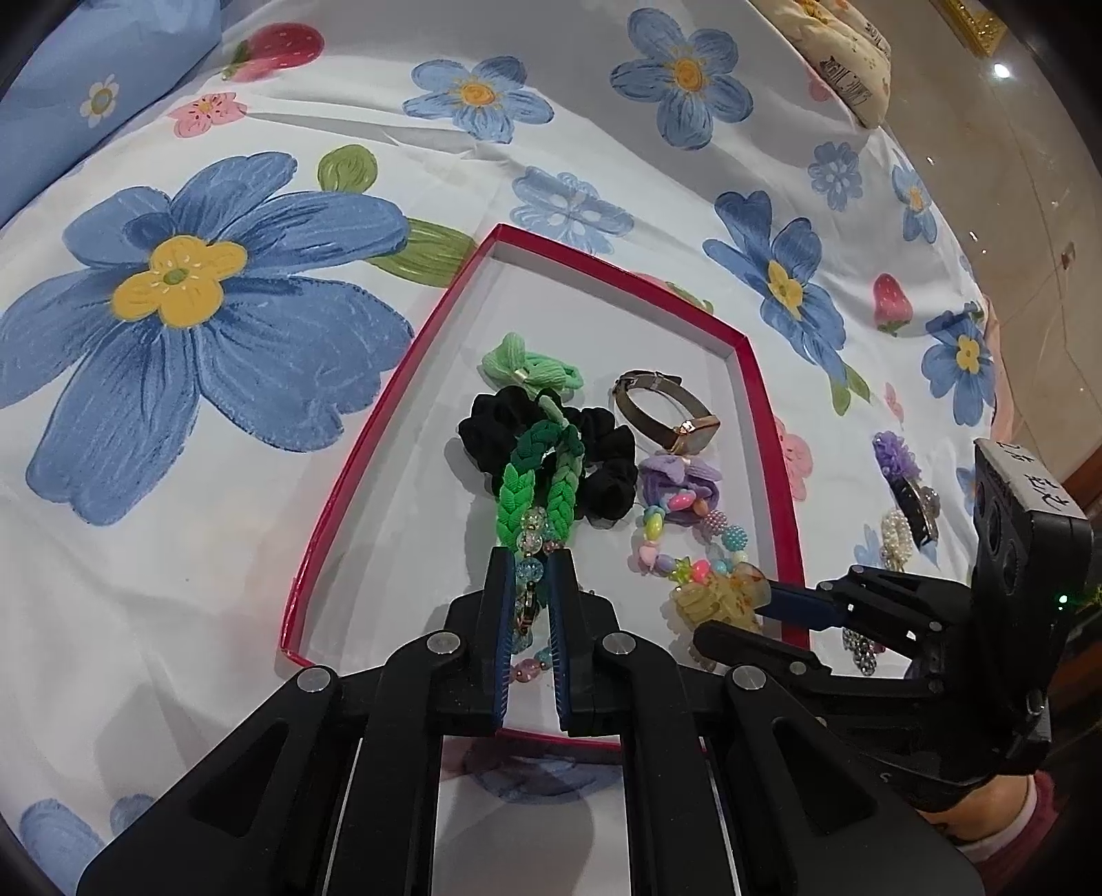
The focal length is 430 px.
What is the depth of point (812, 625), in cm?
15.5
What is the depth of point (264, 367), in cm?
15.8
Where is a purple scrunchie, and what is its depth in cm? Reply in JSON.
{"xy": [663, 474], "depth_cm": 20.4}
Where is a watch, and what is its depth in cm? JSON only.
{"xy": [694, 433], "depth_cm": 21.9}
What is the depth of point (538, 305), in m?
0.264
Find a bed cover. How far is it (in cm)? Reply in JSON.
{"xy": [178, 433], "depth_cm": 12.6}
